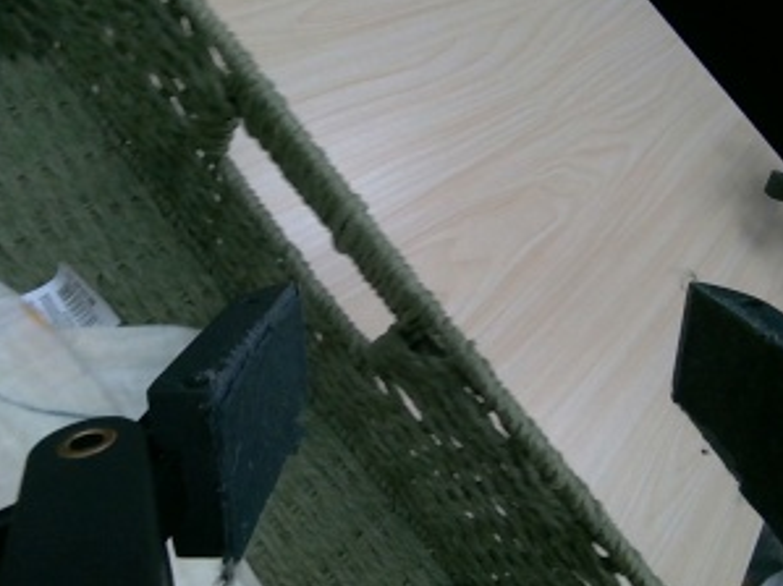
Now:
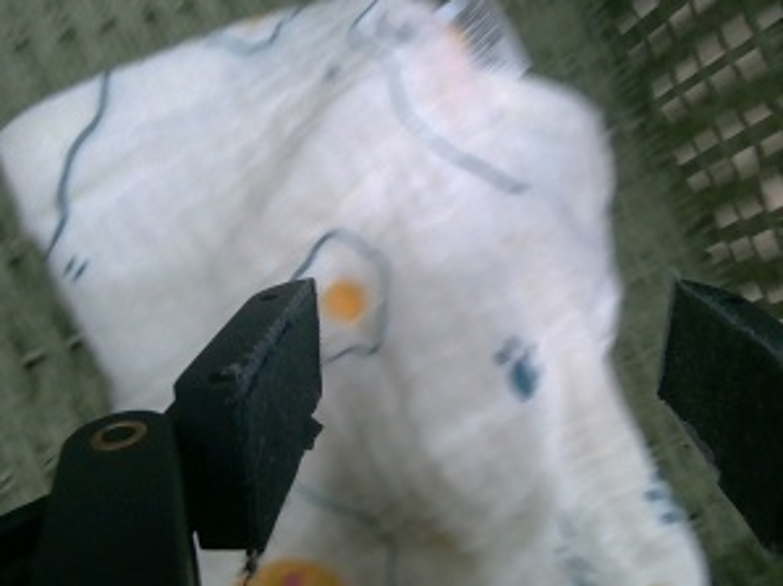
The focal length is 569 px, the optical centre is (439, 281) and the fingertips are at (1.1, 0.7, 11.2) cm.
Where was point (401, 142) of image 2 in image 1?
out of view
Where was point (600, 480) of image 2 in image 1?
out of view
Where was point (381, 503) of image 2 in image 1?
out of view
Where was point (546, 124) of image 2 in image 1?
[151, 355]
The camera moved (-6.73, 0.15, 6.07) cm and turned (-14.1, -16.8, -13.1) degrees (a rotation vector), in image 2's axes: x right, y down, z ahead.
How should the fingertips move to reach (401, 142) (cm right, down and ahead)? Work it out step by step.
In image 1: out of view, so can't triangulate
Depth by eye ≈ 12.7 cm
Right of the camera = (x - centre x) · depth / focal length = (401 - 439) · 12.7 / 569 = -0.8 cm
Down from the camera = (y - centre y) · depth / focal length = (142 - 281) · 12.7 / 569 = -3.1 cm
From the fingertips = (right, down, depth) - fingertips = (-0.8, -3.1, 12.7) - (1.1, 0.7, 11.2) = (-1.9, -3.8, 1.5) cm
Would the fingertips close on that exact spot? no
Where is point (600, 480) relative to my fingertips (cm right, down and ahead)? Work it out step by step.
In image 1: out of view, so can't triangulate
Depth by eye ≈ 14.0 cm
Right of the camera = (x - centre x) · depth / focal length = (600 - 439) · 14.0 / 569 = 4.0 cm
Down from the camera = (y - centre y) · depth / focal length = (480 - 281) · 14.0 / 569 = 4.9 cm
From the fingertips = (right, down, depth) - fingertips = (4.0, 4.9, 14.0) - (1.1, 0.7, 11.2) = (2.9, 4.2, 2.8) cm
Would the fingertips close on that exact spot? no
